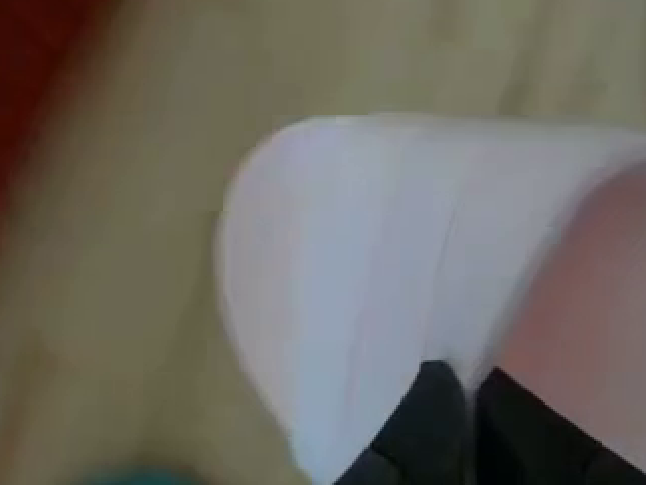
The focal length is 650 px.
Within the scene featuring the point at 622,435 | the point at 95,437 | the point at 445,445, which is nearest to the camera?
the point at 445,445

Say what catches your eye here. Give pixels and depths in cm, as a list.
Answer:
- strap (548, 333): 17.0 cm

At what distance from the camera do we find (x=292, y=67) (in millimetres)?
411

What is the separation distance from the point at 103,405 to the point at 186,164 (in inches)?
5.84

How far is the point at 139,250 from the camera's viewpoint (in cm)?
40.0

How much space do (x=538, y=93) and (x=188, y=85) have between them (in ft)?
0.698

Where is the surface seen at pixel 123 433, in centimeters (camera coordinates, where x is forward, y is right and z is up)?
(37.5, -11.1, -10.8)

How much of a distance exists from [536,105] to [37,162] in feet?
1.000

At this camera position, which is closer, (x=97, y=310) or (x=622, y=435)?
(x=622, y=435)

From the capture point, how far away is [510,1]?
0.395 metres

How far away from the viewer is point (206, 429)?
36.7cm

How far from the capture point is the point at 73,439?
38.0 cm

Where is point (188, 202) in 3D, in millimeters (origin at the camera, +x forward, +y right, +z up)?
(402, -78, 23)

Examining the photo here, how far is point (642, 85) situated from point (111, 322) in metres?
0.339

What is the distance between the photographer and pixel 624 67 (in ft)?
1.217

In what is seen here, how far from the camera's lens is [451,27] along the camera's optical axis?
1.306ft

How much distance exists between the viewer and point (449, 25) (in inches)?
15.70

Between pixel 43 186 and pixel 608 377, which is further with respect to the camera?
pixel 43 186
